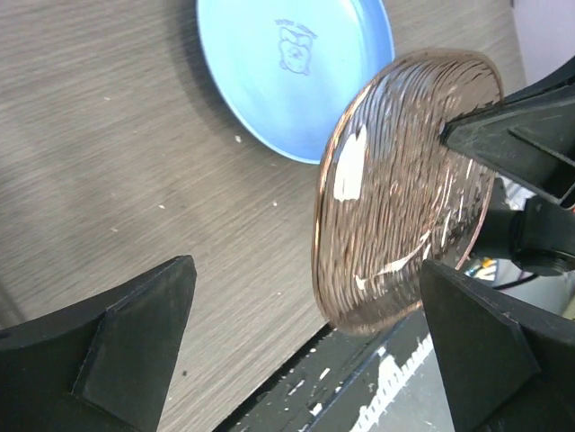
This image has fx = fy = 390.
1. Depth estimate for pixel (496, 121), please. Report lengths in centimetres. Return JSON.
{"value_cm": 20.5}
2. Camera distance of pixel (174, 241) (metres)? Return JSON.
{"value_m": 0.288}
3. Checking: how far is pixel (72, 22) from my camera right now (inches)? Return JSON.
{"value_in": 9.7}
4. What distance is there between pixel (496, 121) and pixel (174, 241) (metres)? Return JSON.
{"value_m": 0.225}
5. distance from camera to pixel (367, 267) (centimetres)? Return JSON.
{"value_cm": 20.5}
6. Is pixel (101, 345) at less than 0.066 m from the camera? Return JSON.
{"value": false}
